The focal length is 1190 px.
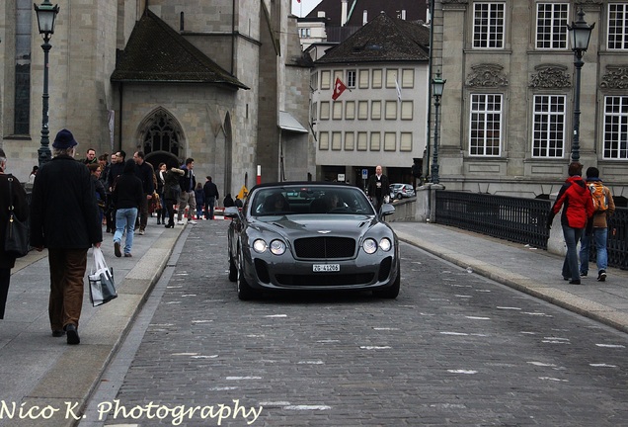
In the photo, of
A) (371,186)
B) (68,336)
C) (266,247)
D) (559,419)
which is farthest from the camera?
(371,186)

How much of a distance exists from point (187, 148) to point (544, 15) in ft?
55.4

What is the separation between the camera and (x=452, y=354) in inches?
416

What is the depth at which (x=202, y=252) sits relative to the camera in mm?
24547

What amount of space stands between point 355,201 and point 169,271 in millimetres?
4847

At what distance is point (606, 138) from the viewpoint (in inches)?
1999

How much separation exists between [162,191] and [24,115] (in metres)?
16.2

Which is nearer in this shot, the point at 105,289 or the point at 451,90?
the point at 105,289

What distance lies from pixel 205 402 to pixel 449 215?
96.9 ft

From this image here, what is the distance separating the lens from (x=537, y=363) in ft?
33.9

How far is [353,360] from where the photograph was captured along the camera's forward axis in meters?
10.1

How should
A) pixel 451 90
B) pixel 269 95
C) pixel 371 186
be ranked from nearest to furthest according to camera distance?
pixel 371 186
pixel 451 90
pixel 269 95

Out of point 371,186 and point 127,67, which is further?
point 127,67

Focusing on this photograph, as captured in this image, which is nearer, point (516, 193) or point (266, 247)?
point (266, 247)

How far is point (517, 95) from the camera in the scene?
50.8 meters

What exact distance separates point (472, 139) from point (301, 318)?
1518 inches

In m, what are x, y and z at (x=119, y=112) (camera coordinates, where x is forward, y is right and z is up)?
(53.22, -8.71, 4.55)

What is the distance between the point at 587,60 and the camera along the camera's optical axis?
51031 millimetres

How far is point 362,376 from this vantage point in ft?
30.7

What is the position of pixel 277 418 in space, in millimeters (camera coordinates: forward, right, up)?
(7789, -237, -1347)

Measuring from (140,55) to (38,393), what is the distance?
47.3 m

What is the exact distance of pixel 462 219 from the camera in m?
35.2

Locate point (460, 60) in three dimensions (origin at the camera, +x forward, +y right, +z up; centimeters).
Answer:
(5066, 627, 652)
